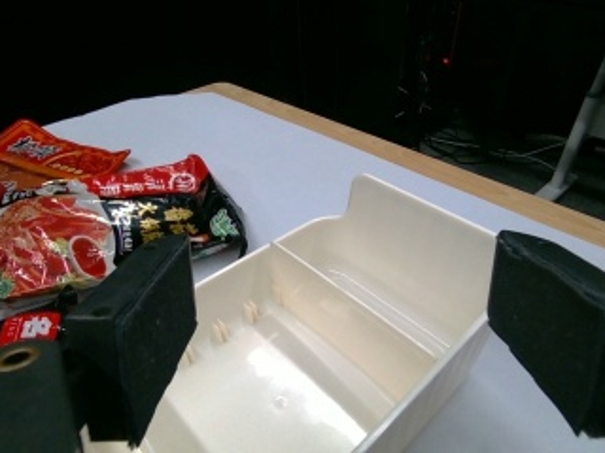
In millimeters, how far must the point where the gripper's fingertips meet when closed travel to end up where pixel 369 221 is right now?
172

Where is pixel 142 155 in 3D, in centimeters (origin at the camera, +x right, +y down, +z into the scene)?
(-19.1, -8.5, 49.3)

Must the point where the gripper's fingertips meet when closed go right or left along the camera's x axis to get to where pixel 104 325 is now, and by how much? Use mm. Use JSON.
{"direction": "left", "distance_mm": 40}

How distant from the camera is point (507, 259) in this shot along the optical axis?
3.47 inches

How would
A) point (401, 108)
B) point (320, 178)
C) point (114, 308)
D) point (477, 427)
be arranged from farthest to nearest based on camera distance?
1. point (401, 108)
2. point (320, 178)
3. point (477, 427)
4. point (114, 308)

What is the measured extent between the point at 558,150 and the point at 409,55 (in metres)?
0.772

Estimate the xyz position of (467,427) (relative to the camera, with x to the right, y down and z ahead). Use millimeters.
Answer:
(92, 112, 227)

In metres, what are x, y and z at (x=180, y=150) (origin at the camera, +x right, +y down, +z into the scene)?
(-0.149, -0.094, 0.503)

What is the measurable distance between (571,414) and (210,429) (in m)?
0.203

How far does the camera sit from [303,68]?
5.303 ft

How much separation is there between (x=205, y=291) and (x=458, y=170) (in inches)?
13.74

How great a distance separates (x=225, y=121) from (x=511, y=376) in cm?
45.8

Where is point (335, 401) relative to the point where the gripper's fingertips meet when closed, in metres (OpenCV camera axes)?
(0.010, 0.095, 0.126)

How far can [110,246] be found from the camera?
32.5 centimetres

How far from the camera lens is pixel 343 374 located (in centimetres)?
25.2

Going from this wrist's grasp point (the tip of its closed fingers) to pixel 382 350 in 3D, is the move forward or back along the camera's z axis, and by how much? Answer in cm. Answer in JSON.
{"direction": "forward", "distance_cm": 11.0}

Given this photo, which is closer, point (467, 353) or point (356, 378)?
point (467, 353)

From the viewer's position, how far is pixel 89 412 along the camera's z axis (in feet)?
0.216

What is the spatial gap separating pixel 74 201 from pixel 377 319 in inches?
10.97

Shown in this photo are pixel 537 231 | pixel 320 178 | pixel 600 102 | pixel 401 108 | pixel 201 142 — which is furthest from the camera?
pixel 401 108

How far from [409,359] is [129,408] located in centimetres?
16.7

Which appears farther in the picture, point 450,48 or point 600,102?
point 450,48

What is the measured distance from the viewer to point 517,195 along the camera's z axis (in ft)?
1.423

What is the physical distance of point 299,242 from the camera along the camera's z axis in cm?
29.3

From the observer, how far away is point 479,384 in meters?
0.249

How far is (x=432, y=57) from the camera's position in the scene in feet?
6.217

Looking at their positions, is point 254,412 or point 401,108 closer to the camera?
point 254,412
